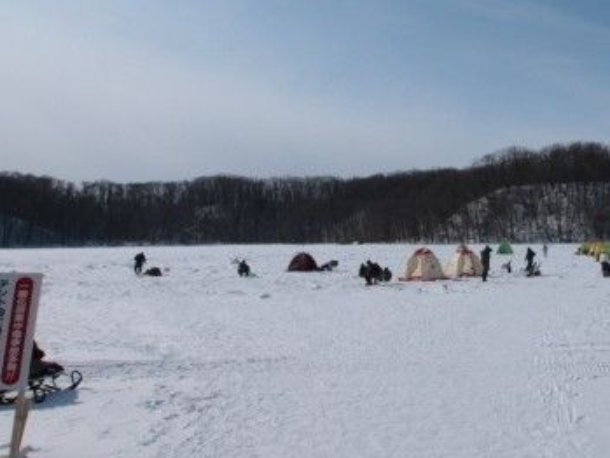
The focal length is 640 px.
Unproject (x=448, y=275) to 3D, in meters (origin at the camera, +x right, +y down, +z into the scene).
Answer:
(6.45, 2.01, 27.94)

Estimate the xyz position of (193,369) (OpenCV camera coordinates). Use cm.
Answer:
(-167, 222, 1120)

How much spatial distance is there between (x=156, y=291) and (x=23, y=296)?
1790 cm

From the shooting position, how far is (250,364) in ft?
37.5

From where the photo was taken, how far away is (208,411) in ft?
27.4

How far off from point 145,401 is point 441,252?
4186cm

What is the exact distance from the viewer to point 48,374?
9.97m

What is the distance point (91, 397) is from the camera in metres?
9.57

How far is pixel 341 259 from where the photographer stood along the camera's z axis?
43149mm

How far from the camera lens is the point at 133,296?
75.7ft

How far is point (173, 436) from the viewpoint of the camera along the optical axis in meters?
7.38

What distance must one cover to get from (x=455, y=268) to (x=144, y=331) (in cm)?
1586

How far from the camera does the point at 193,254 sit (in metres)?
49.2

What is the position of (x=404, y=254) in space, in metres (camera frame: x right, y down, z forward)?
(7.49, 1.78, 46.37)

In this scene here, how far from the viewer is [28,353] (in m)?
6.93

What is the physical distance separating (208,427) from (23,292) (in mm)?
2388
